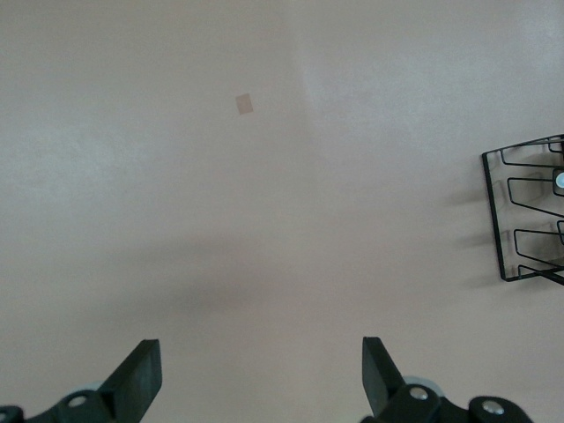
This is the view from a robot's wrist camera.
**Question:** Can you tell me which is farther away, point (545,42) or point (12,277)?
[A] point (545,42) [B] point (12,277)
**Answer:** [B] point (12,277)

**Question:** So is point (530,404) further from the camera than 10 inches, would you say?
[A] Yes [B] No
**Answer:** [A] Yes

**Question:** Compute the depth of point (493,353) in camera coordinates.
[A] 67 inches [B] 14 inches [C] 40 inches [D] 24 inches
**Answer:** [D] 24 inches

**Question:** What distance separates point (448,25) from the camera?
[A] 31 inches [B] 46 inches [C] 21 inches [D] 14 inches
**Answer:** [C] 21 inches

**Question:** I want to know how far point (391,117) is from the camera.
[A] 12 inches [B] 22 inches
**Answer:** [B] 22 inches

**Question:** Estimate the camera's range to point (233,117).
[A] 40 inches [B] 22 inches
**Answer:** [B] 22 inches

